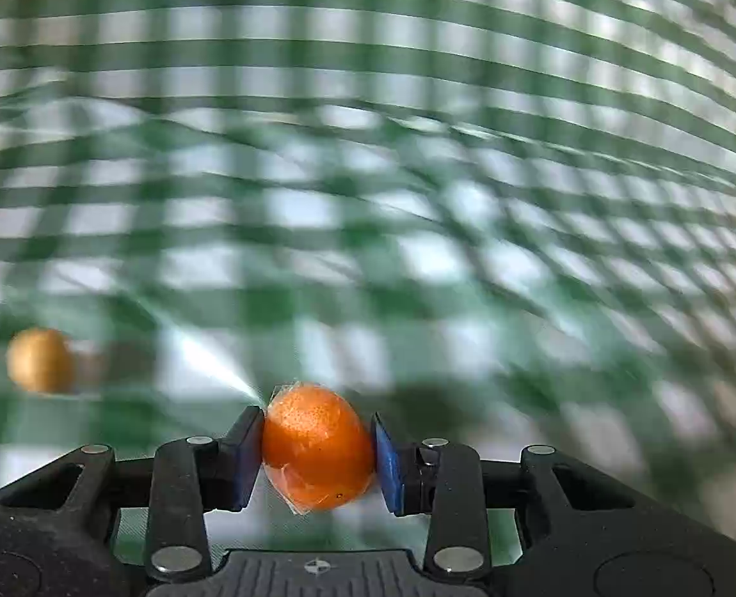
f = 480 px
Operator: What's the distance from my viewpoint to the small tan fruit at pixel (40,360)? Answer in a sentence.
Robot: From the lens, the small tan fruit at pixel (40,360) is about 14.4 cm away.
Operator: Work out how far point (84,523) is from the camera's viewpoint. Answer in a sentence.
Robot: Relative to the camera, point (84,523) sits at a depth of 5.8 cm.
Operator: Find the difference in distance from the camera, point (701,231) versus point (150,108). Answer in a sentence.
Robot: With point (150,108) set to zero depth, point (701,231) sits at 8.4 cm.
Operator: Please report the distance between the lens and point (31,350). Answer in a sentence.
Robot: Seen from the camera, point (31,350) lies at a depth of 14.3 cm.
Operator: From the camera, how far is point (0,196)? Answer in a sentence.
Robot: Seen from the camera, point (0,196) lies at a depth of 23.4 cm.
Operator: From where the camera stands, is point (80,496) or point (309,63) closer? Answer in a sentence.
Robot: Looking at point (80,496) and point (309,63), the camera sits closer to point (80,496).
